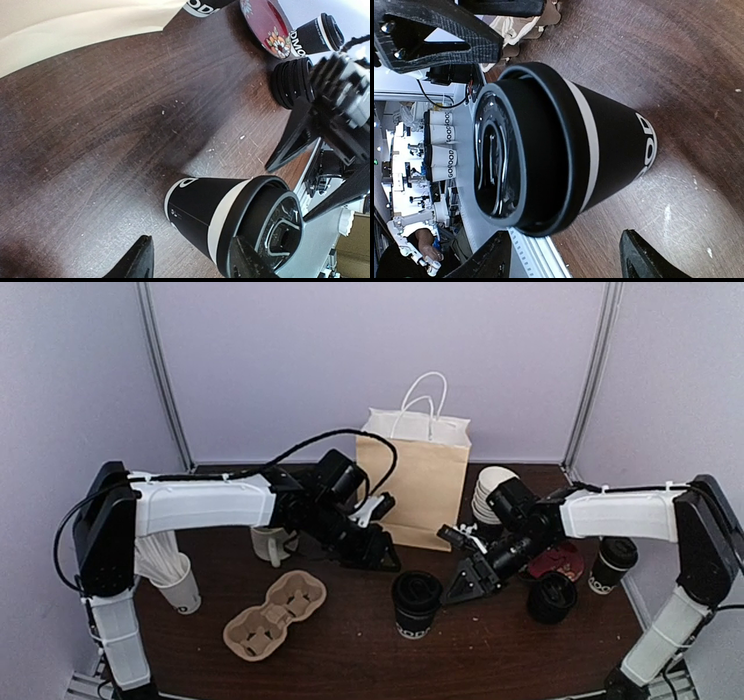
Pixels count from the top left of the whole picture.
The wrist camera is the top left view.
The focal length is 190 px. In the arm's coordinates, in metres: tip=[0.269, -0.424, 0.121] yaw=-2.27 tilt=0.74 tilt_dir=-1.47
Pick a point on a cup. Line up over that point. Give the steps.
Cup: pixel (223, 217)
Where the gripper would land: (133, 204)
Gap right in the picture: about 0.028 m
Gap up in the picture: about 0.008 m, after correcting for the viewing angle (in raw pixels, the point is below the landing spot)
Picture right, in the arm's axes = (cos(yaw), sin(yaw)) = (cos(-2.27), sin(-2.27)) = (-0.644, -0.765)
Picture up, in the arm's axes = (-sin(yaw), cos(yaw)) = (0.765, -0.644)
Move = gap right * picture right + gap up * picture up = 0.028 * (-0.644, -0.765) + 0.008 * (0.765, -0.644) = (-0.012, -0.027) m
New position = tip + move = (0.269, -0.424) + (-0.012, -0.027) = (0.257, -0.451) m
Length of the move = sqrt((-0.012)^2 + (-0.027)^2) = 0.030 m
Lined up before the move (within 0.02 m)? 0.030 >= 0.02, so no
